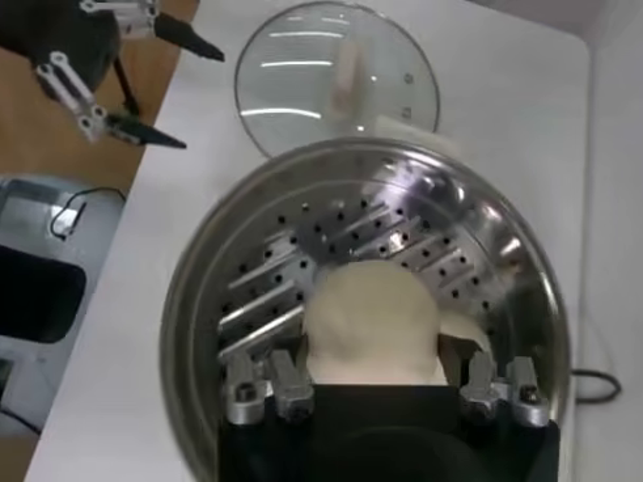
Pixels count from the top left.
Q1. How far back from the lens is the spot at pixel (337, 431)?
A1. 14.0 centimetres.

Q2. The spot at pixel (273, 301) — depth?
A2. 37.1 centimetres.

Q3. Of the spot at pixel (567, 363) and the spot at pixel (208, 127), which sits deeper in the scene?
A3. The spot at pixel (208, 127).

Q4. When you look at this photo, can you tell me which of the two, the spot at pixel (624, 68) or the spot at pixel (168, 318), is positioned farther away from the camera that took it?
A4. The spot at pixel (624, 68).

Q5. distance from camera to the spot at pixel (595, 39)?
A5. 67.1 centimetres.

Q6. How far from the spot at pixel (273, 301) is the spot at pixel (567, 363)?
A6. 23.6 centimetres.

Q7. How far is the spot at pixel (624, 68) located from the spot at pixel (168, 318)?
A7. 68.2 centimetres.

